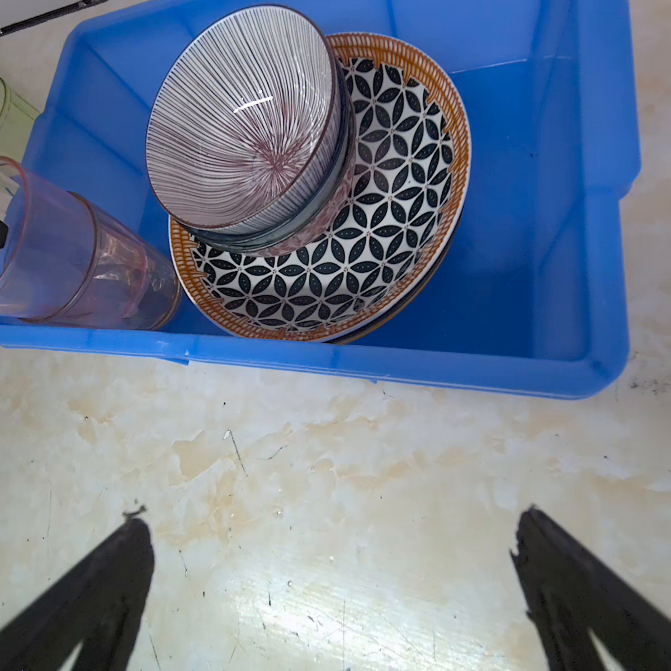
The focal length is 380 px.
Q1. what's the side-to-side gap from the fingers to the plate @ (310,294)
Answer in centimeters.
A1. About 1.3 cm left, I think.

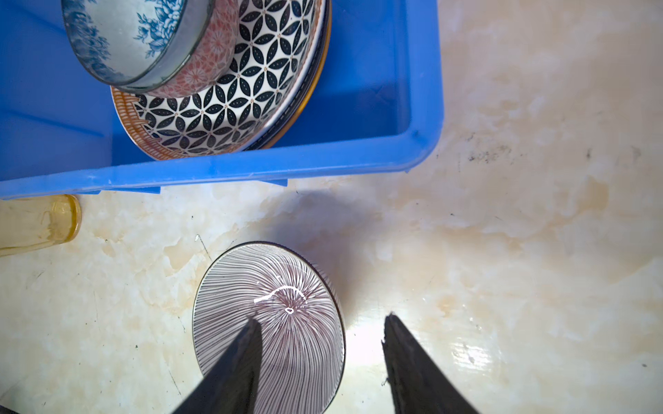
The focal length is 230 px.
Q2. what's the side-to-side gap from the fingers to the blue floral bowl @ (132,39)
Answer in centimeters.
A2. About 14.3 cm left, I think.

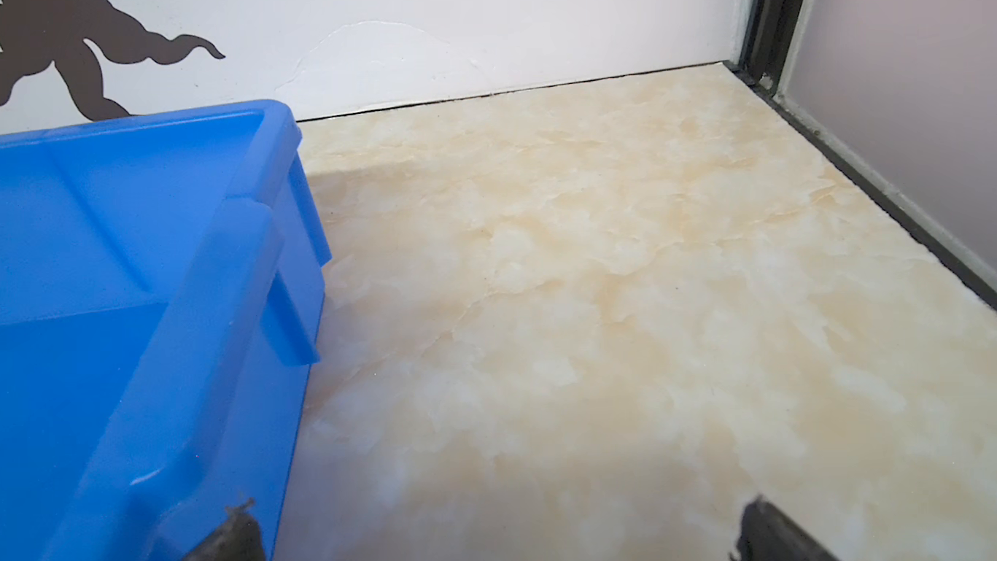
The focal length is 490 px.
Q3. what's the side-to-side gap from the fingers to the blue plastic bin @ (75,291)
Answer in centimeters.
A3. About 22.0 cm left, I think.

